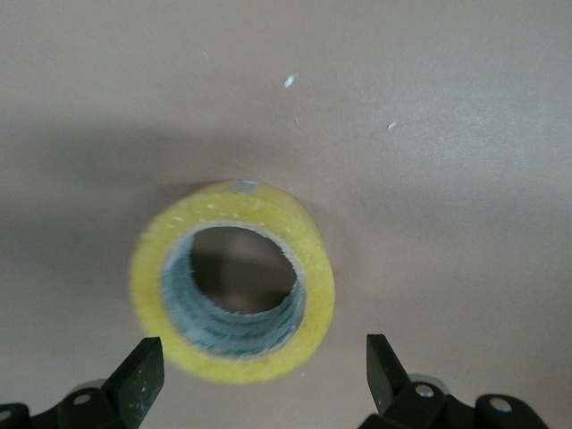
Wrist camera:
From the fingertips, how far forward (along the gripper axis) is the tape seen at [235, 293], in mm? Approximately 66 mm.
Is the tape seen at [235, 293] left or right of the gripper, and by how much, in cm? Left: 2.3 cm.
